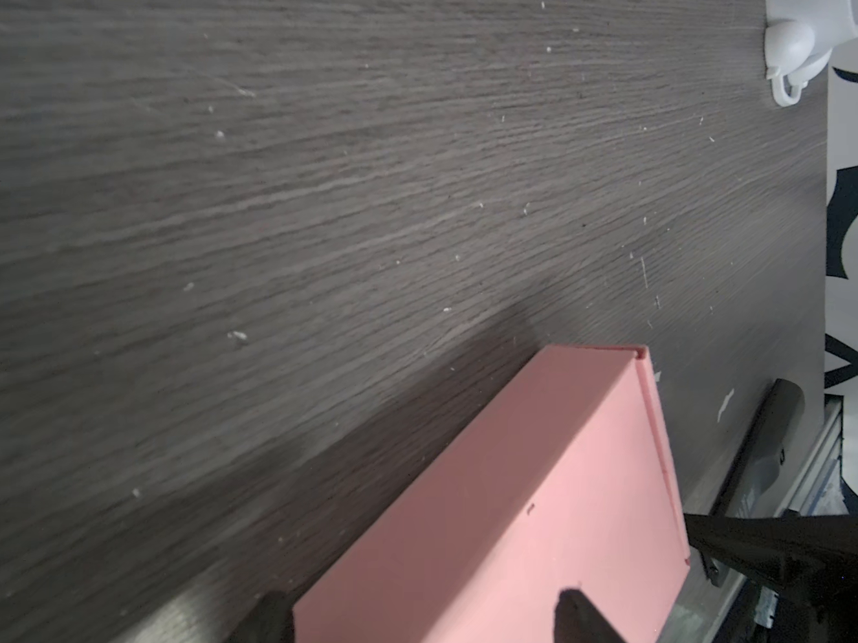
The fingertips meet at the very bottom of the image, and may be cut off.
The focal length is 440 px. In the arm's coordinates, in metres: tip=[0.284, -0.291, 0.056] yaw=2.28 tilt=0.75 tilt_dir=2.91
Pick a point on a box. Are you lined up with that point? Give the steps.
Box: at (522, 524)
Where the gripper would land if lowered vertically: (327, 547)
Gap right in the picture ≈ 0.035 m
Gap up in the picture ≈ 0.011 m
Picture right, in the arm's axes = (cos(yaw), sin(yaw)) = (cos(2.28), sin(2.28)) = (-0.651, 0.759)
Picture up, in the arm's axes = (-sin(yaw), cos(yaw)) = (-0.759, -0.651)
Move = gap right * picture right + gap up * picture up = 0.035 * (-0.651, 0.759) + 0.011 * (-0.759, -0.651) = (-0.031, 0.019) m
New position = tip + move = (0.284, -0.291) + (-0.031, 0.019) = (0.253, -0.272) m
Distance to move = sqrt((-0.031)^2 + 0.019^2) = 0.036 m
Lined up (within 0.02 m)? 0.036 >= 0.02, so no
